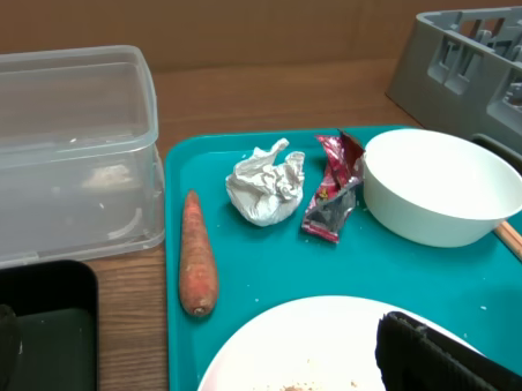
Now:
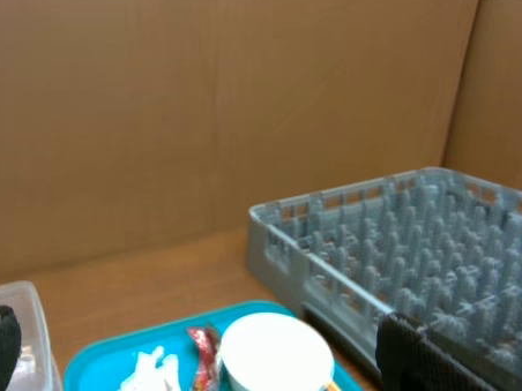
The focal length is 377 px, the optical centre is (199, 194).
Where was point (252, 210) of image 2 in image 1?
[421, 16]
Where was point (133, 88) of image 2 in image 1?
out of view
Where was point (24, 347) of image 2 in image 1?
[125, 127]
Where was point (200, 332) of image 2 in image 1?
[332, 141]
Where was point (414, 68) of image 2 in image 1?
out of view
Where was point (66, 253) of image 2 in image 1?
[174, 54]
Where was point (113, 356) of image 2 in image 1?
[221, 154]
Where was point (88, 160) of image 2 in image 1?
out of view
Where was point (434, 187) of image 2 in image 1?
out of view
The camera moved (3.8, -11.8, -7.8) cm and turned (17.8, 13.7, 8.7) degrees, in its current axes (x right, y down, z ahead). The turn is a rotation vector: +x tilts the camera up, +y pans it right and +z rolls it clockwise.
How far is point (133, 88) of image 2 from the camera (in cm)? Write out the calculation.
Same point in image 1: out of view, so can't triangulate
Depth ≈ 60.4 cm
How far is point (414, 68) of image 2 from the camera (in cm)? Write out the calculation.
Same point in image 1: out of view, so can't triangulate
Depth ≈ 83.1 cm
